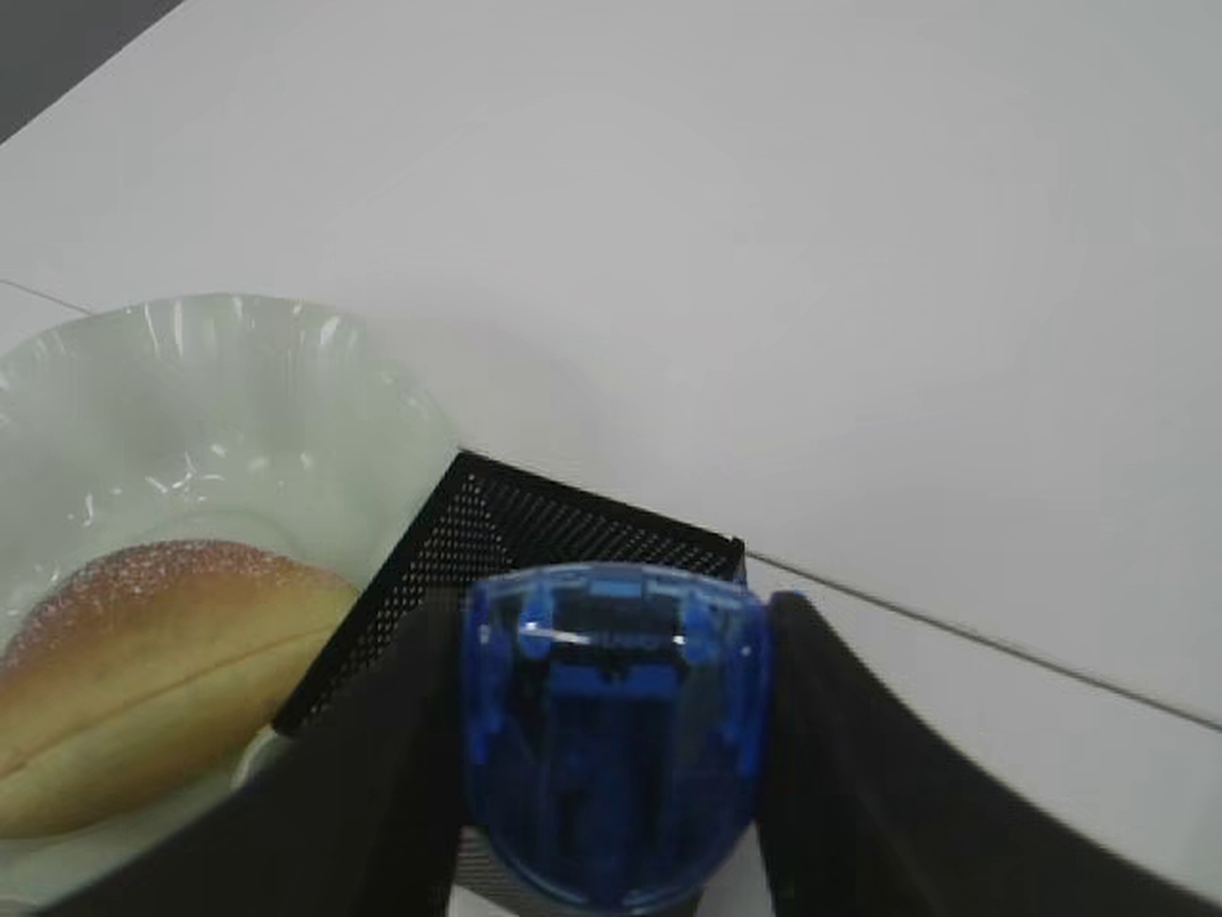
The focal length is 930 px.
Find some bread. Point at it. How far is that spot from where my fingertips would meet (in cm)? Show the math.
Where the fingertips would meet: pixel (605, 618), depth ≈ 12.1 cm
Bread: pixel (144, 660), depth ≈ 25.7 cm
Forward = object depth − fingertip depth = 25.7 − 12.1 = 13.6 cm
Right of the fingertips ≈ -12.7 cm
Down from the fingertips ≈ 3.9 cm
Straight-line distance = √(forward² + right² + down²) = √(13.6² + (-12.7)² + 3.9²) = 19.0 cm
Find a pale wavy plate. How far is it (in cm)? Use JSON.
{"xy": [212, 383], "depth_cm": 36.0}
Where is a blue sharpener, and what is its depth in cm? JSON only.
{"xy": [615, 734], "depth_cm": 10.5}
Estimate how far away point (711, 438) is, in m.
0.346
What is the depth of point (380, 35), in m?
0.565
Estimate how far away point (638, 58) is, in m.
0.506
